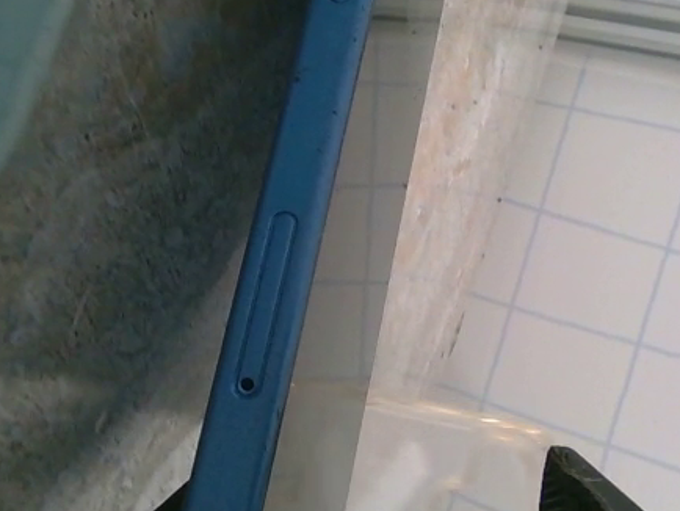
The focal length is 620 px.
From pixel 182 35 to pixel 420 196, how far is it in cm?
14.0

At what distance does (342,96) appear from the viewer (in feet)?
0.238

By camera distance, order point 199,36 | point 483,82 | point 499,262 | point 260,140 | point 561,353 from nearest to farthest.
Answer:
1. point 199,36
2. point 260,140
3. point 483,82
4. point 561,353
5. point 499,262

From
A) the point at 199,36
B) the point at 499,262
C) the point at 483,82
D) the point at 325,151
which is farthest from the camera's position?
the point at 499,262

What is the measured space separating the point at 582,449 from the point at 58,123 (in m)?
0.408

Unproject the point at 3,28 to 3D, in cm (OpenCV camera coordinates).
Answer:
(-3.3, -2.2, 6.3)

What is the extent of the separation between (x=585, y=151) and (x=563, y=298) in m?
0.115

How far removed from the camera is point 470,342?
44.1cm

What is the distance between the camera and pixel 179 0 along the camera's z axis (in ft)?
0.281

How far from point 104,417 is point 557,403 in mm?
376

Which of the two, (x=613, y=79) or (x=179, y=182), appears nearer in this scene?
(x=179, y=182)

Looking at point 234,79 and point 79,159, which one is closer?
point 79,159

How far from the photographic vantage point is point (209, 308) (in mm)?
114

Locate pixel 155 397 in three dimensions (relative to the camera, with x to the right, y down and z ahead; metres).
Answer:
(-0.031, 0.024, 0.106)

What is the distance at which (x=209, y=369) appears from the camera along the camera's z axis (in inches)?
4.70

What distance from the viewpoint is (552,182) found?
1.490 feet

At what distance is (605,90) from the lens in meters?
0.460

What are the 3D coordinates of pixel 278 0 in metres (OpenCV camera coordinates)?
(-0.010, -0.043, 0.106)

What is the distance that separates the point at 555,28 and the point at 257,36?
34.9 cm

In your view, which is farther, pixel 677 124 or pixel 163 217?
pixel 677 124

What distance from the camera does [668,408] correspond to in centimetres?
39.1

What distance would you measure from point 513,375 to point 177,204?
0.372m

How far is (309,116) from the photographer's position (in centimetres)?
7.1
